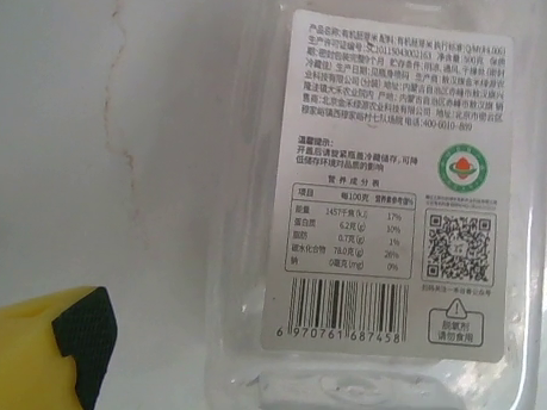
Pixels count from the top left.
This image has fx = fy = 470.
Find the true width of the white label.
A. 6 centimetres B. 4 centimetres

A.

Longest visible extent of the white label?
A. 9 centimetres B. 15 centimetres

A.

